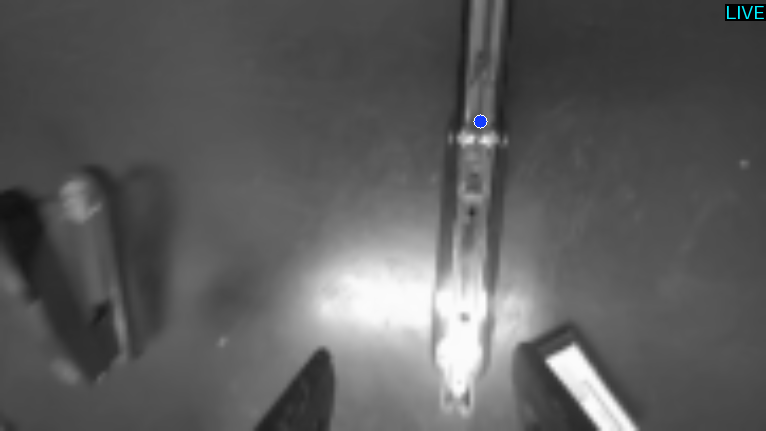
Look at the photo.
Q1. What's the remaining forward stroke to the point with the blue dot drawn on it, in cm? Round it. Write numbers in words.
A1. eight centimetres

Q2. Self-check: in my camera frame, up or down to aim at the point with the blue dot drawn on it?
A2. up

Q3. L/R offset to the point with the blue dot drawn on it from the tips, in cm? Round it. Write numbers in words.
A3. three centimetres right

